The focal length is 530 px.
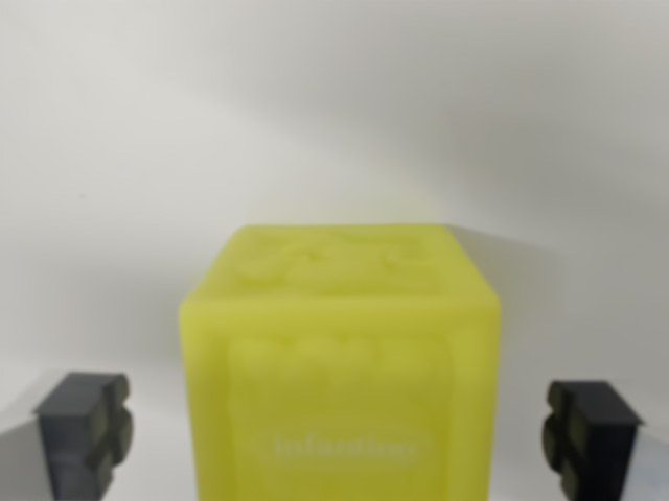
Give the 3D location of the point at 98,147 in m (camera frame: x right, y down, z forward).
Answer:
(-0.060, -0.026, 0.132)

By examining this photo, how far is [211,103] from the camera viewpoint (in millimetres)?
129

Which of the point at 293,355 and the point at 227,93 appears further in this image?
the point at 227,93

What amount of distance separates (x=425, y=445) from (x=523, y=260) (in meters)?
0.06

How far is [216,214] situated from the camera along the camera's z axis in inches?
5.37

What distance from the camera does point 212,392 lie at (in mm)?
96

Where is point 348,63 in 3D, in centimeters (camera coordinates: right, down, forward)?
(0.2, -4.5, 12.6)

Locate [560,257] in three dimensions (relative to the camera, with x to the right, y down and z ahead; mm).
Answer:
(58, 1, 140)

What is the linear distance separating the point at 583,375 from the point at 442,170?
72mm

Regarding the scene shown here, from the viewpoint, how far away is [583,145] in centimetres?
13.2

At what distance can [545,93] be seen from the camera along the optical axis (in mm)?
128

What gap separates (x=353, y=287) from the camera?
0.327 feet

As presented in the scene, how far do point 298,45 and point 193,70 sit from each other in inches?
1.01

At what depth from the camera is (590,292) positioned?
14.3 cm

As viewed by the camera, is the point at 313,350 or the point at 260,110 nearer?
the point at 313,350

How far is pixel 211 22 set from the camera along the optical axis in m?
0.12

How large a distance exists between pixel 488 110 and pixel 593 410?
0.238 ft

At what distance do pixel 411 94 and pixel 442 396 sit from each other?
7.2cm

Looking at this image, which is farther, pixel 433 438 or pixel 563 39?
pixel 563 39

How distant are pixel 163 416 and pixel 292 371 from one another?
77mm

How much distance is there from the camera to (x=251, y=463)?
0.10m
